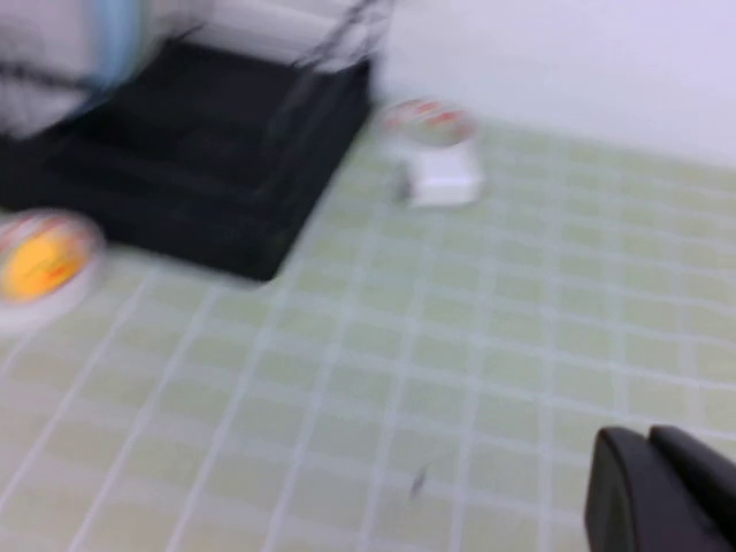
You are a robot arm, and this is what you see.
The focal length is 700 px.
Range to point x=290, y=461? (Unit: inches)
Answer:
16 inches
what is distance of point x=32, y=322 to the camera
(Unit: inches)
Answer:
18 inches
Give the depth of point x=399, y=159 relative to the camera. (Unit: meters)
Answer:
0.64 meters
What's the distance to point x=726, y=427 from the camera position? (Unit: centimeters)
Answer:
46 centimeters
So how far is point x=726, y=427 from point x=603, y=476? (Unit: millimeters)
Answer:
407 millimeters
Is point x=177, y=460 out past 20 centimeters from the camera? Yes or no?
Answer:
yes
